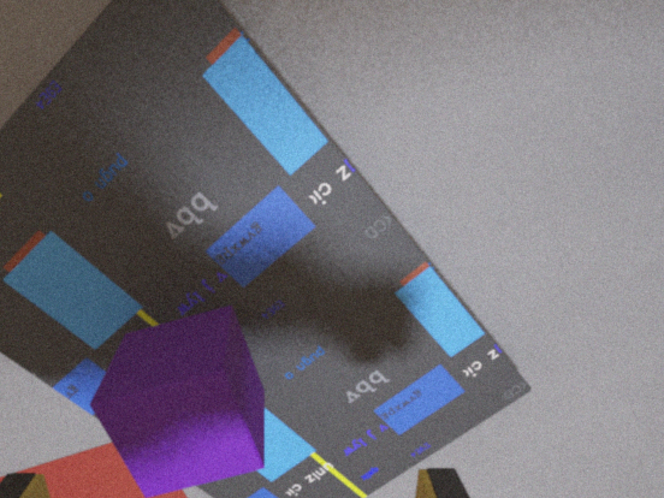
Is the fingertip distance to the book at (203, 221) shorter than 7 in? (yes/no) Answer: yes
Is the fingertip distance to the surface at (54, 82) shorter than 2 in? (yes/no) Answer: no
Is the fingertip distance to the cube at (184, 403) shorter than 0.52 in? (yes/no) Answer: no
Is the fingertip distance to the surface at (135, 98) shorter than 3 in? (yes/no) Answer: no
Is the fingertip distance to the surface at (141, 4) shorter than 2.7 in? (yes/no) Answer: no
